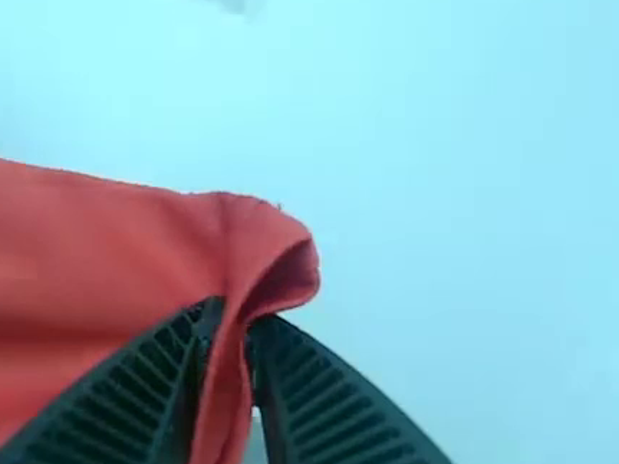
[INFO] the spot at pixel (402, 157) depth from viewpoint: 0.436 m
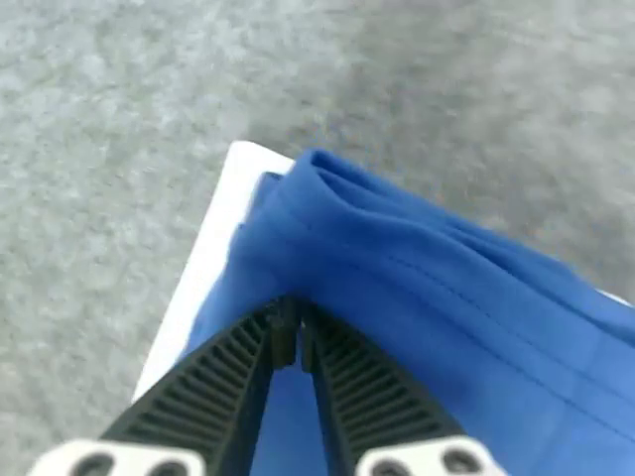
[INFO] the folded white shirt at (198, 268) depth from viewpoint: 0.152 m
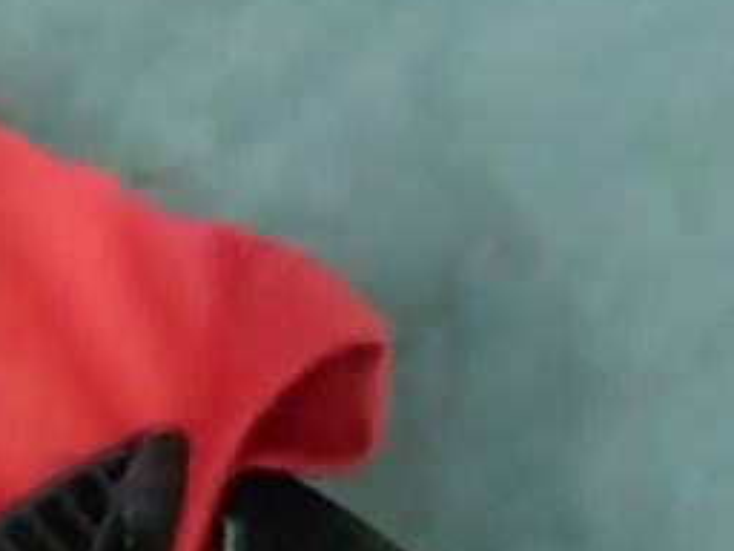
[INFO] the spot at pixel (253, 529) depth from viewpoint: 0.120 m
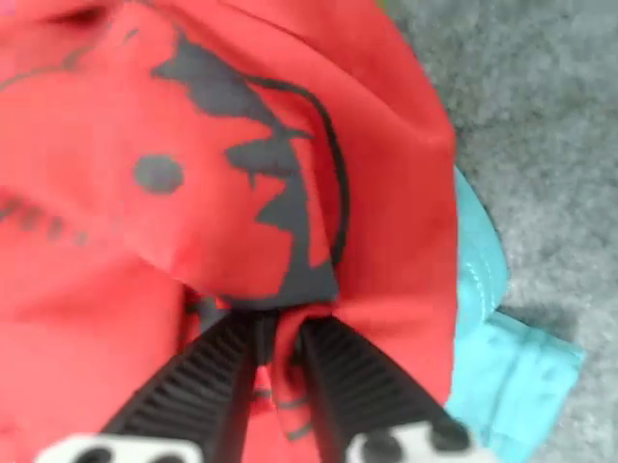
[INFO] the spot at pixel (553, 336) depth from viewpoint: 0.152 m
